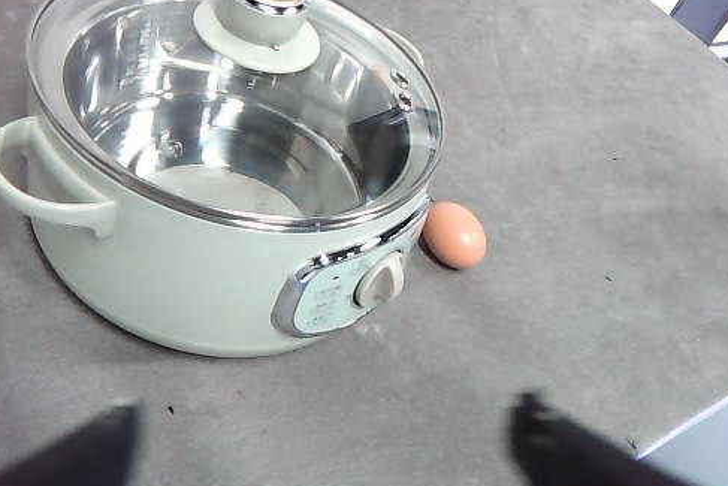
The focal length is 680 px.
Query: Answer with one object name: which is farther from the gripper's fingertips, the pot at [229, 139] or the knob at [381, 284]?
Result: the pot
Query: Which side of the image would the egg move toward on its way to the pot at [229, 139], the left or the right?
Result: left
Query: is the lid sitting to the left of the fingers? Yes or no?
Result: yes
Query: Toward the pot at [229, 139] in the image: is the egg moved up or down?
Result: up
Query: For moving the lid to the egg, state the direction in the image: up or down.
Result: down
